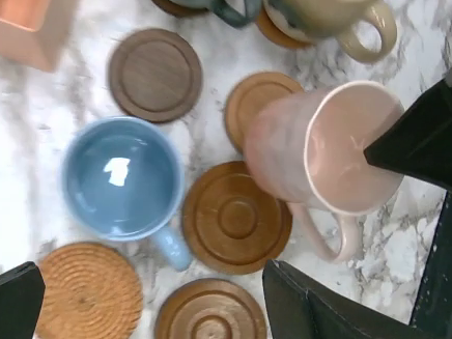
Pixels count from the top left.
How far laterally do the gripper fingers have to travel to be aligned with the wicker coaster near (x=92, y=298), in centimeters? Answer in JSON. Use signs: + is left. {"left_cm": 6.5}
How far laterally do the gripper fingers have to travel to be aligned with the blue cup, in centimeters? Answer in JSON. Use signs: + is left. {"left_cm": 3.6}
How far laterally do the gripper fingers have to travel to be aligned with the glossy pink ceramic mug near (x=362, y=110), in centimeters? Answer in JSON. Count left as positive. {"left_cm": -14.3}
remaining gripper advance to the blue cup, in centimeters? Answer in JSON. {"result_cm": 19.2}
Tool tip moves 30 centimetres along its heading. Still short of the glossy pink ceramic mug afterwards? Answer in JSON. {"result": false}
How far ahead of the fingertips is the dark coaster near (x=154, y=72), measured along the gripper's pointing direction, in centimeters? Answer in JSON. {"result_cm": 27.0}
